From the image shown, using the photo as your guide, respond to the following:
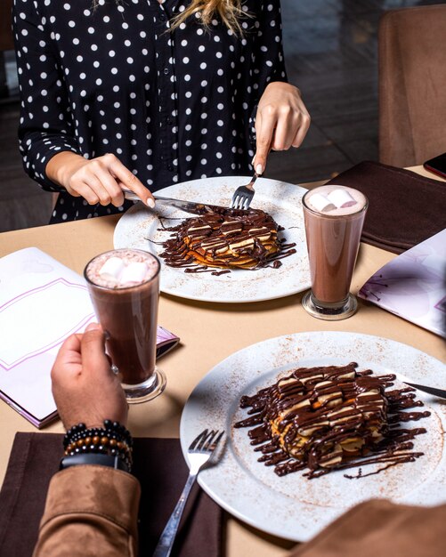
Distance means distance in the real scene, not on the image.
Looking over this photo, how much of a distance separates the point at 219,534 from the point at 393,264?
0.60 m

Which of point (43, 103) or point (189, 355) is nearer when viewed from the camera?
point (189, 355)

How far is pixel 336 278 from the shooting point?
3.56 feet

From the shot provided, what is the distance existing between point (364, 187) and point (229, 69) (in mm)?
462

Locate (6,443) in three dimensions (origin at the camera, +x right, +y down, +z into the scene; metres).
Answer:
(-0.28, 0.21, 0.89)

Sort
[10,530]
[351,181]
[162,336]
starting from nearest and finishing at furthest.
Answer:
[10,530]
[162,336]
[351,181]

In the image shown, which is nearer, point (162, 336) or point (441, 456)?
point (441, 456)

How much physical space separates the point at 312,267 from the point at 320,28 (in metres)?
4.13

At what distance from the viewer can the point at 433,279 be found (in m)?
1.15

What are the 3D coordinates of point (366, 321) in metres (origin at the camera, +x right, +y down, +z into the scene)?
(0.23, 0.07, 1.10)

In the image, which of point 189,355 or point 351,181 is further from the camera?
point 351,181

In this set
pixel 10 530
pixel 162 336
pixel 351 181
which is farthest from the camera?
pixel 351 181

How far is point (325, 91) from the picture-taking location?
3.96m

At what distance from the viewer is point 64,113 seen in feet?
5.30

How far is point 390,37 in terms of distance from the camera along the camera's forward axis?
1748 millimetres

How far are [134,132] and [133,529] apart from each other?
1.11m

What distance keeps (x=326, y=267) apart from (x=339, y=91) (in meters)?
3.13

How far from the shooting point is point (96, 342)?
85cm

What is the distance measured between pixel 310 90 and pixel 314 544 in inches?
147

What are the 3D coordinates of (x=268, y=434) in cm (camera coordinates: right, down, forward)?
(6, 20, 88)

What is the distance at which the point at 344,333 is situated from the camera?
1025 millimetres

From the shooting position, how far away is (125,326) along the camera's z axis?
89 cm

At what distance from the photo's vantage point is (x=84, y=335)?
0.87 meters
